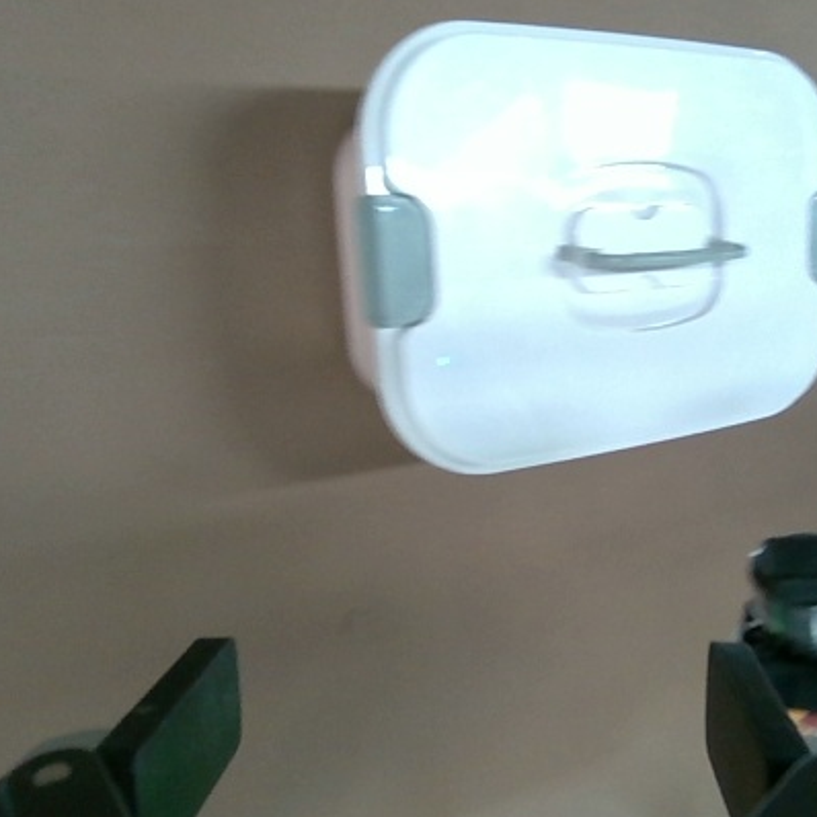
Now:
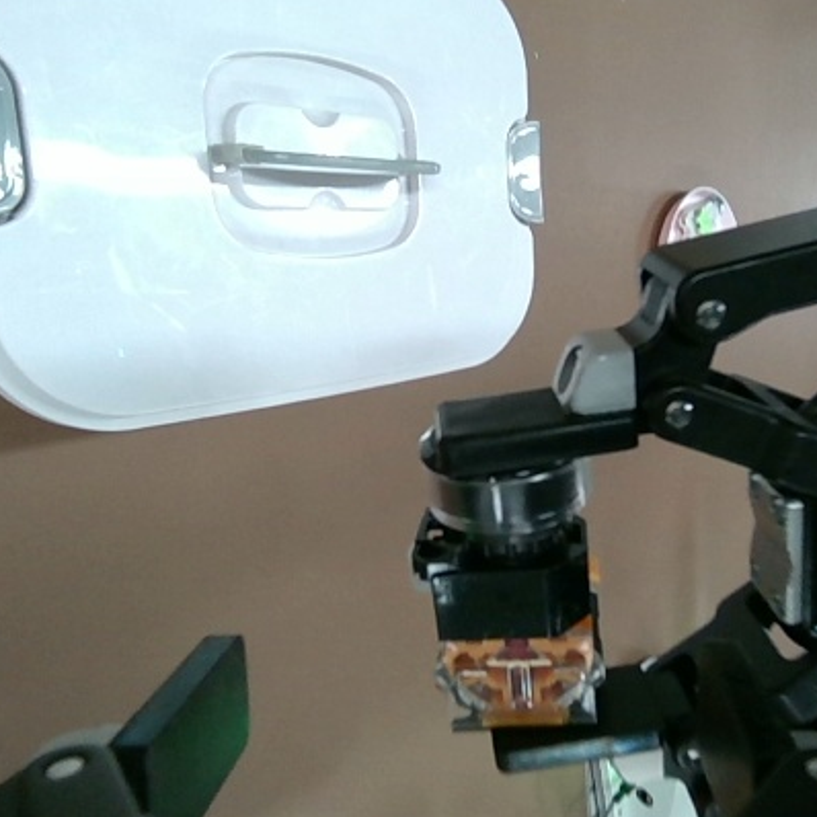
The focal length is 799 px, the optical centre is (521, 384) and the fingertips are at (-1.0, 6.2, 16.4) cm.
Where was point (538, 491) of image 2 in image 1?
out of view
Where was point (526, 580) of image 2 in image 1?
out of view
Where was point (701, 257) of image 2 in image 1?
out of view
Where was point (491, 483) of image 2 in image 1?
[803, 607]
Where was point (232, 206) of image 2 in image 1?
[572, 294]
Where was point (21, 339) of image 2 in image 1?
[427, 409]
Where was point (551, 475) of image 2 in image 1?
out of view
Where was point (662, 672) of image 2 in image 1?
out of view
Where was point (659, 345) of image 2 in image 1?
out of view
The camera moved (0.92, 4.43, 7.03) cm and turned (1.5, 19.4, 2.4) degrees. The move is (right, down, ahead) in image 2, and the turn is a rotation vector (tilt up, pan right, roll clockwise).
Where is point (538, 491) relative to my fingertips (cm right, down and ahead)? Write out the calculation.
Match in image 1: out of view, so can't triangulate
Depth ≈ 15.1 cm
Right of the camera = (x − centre x) × depth ÷ focal length = (538 − 521) × 15.1 ÷ 799 = 0.3 cm
Down from the camera = (y − centre y) × depth ÷ focal length = (491 − 384) × 15.1 ÷ 799 = 2.0 cm
Offset = (right, down, depth) − fingertips = (0.3, 2.0, 15.1) − (-1.0, 6.2, 16.4) = (1.3, -4.2, -1.3) cm
If I closed now, would that point be between the fingertips? no
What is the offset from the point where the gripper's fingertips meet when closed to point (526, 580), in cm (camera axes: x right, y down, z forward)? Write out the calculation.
Match in image 1: out of view, so can't triangulate
Depth ≈ 15.8 cm
Right of the camera = (x − centre x) × depth ÷ focal length = (526 − 521) × 15.8 ÷ 799 = 0.1 cm
Down from the camera = (y − centre y) × depth ÷ focal length = (580 − 384) × 15.8 ÷ 799 = 3.9 cm
Offset = (right, down, depth) − fingertips = (0.1, 3.9, 15.8) − (-1.0, 6.2, 16.4) = (1.1, -2.3, -0.6) cm
If I closed now, would that point be between the fingertips? no
